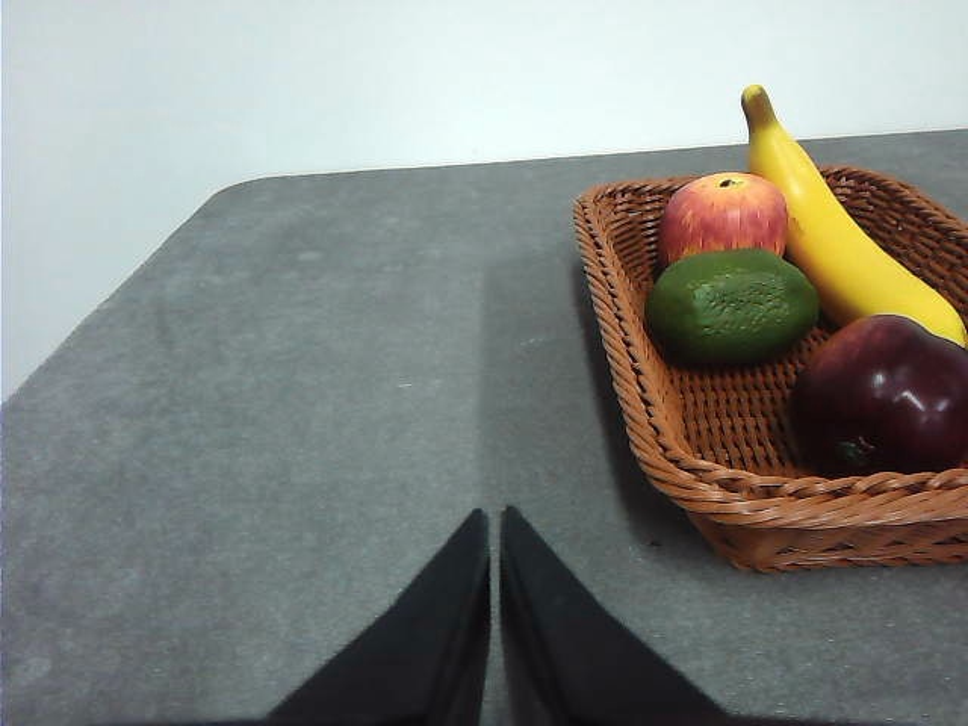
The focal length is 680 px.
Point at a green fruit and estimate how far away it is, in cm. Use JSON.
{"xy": [734, 306], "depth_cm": 31.6}
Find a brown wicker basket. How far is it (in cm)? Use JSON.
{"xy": [707, 430], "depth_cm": 30.8}
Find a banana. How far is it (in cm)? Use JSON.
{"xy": [858, 280], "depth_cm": 34.2}
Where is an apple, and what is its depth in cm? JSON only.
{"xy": [728, 210], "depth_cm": 36.3}
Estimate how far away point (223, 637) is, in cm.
24.6
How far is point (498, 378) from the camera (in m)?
0.373
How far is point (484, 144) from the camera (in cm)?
69.8
